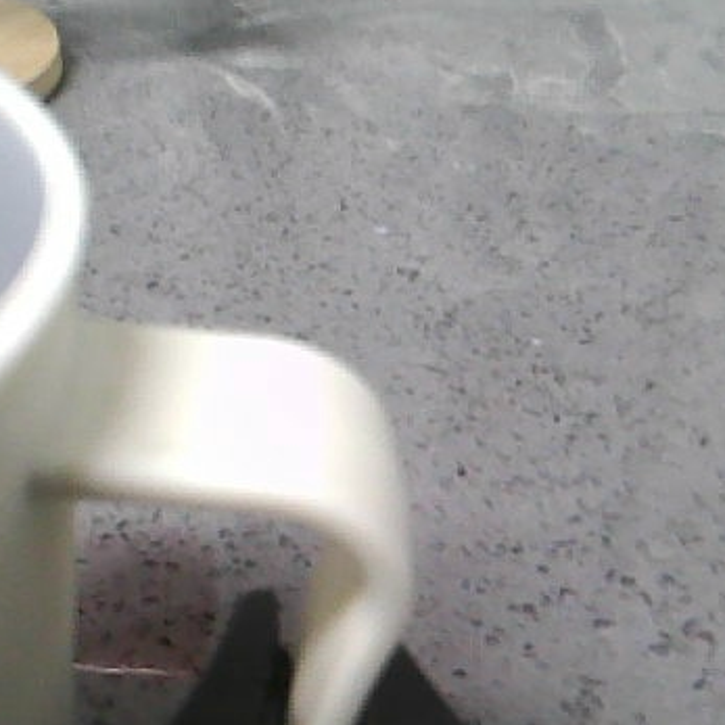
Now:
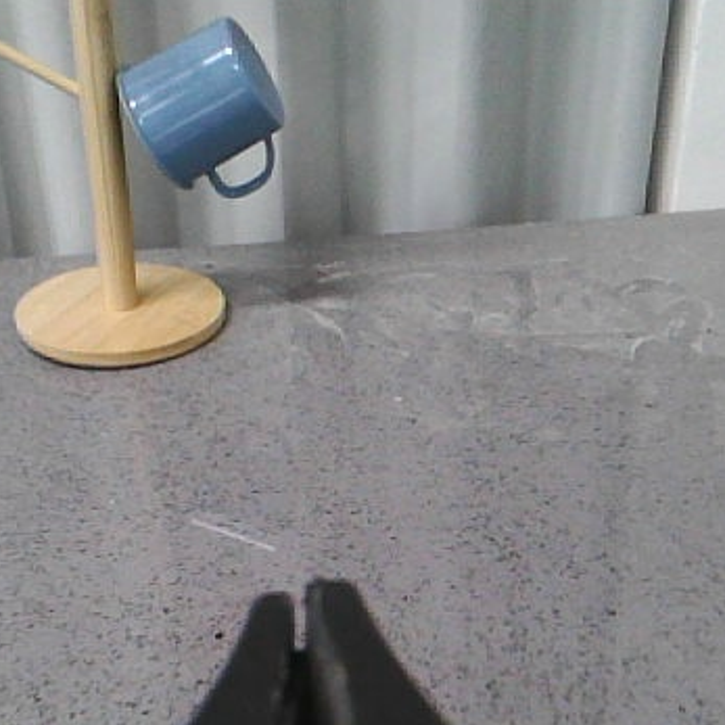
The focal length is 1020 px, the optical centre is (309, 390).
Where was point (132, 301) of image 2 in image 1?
out of view
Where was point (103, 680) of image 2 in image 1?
out of view
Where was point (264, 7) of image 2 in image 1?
out of view
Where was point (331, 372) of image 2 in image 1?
[249, 177]
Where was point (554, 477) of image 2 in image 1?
out of view
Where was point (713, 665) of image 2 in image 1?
out of view
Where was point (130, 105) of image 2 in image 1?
out of view
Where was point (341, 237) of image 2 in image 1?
out of view
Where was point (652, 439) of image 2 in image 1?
out of view
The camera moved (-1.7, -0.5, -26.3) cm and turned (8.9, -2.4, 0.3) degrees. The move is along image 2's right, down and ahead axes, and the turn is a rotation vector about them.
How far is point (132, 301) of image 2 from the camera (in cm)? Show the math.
Same point in image 1: out of view, so can't triangulate
Estimated depth ~ 60.1 cm
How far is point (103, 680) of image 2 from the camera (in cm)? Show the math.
Same point in image 1: out of view, so can't triangulate
Estimated depth ~ 35.5 cm
